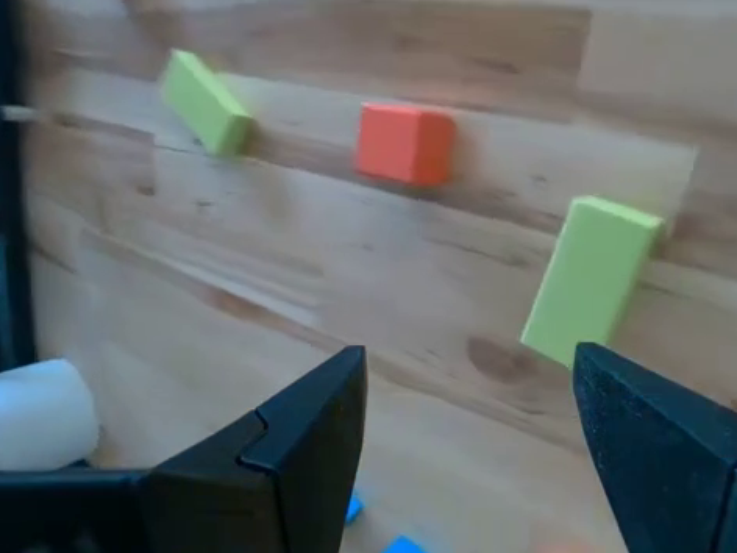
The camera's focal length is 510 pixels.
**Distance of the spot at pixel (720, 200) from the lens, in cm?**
17.0 centimetres

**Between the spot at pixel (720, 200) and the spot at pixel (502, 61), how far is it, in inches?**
4.1 inches

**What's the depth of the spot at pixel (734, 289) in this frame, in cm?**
17.2 centimetres

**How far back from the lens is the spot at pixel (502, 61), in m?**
0.209 metres

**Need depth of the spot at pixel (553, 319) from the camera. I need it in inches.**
7.4 inches

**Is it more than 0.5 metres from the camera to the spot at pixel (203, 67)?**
no

